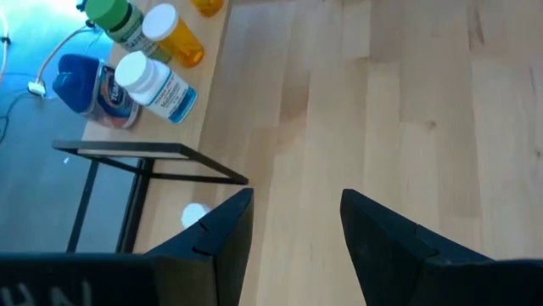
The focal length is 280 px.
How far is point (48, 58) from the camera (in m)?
2.144
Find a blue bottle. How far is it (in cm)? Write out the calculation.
Location: (86, 87)
Edge pixels: (83, 116), (109, 67)
Apparent size = √((109 − 83)² + (116 − 67)²) = 55 px
Actual size ≈ 6.3 cm
Distance from the camera = focal length × actual size / apparent size = 280 × 6.3 / 55 = 32.1 cm
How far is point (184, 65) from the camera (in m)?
0.354
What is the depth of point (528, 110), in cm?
35.3
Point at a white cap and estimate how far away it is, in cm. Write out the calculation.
Location: (132, 70)
Edge pixels: (119, 84), (146, 57)
Apparent size = √((146 − 119)² + (84 − 57)²) = 38 px
Actual size ≈ 3.7 cm
Distance from the camera = focal length × actual size / apparent size = 280 × 3.7 / 38 = 27.3 cm
